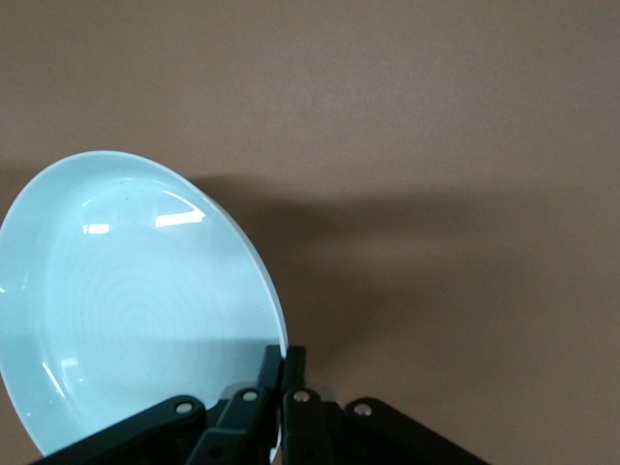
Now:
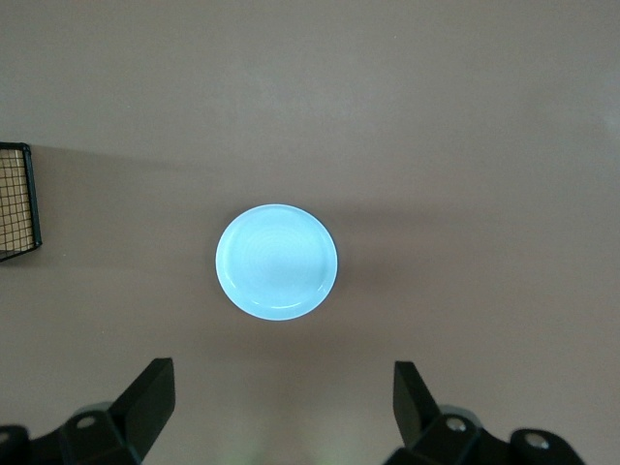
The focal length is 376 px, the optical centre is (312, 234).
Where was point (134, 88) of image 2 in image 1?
out of view
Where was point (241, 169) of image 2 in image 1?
[204, 162]
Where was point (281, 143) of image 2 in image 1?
[277, 101]
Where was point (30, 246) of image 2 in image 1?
out of view
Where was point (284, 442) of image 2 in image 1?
out of view
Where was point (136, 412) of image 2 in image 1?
on the gripper
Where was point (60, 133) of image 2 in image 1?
out of view
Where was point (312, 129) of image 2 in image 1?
[339, 61]
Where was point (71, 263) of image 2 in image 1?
out of view
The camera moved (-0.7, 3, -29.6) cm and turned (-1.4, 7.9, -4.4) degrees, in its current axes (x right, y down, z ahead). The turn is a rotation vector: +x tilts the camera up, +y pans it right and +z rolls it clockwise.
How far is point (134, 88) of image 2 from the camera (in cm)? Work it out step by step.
In image 1: out of view, so can't triangulate
Depth by eye ≈ 53.0 cm
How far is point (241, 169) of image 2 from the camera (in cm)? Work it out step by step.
In image 1: (204, 162)
Lens distortion: small
Corrected for the turn = (204, 162) rotated by (1.4, -7.9, 4.4) degrees = (151, 138)
Disparity in x = 151 − 241 = -90 px
Pixels from centre = 151 − 312 = -161 px
Depth = (focal length × move right − pixels from centre × move ahead) / disparity = (376 × (-0.7) − (-161) × (-29.6)) / (-90) = (-263.2 − 4765.6) / (-90) = -5028.8 / (-90) = 55.9 cm
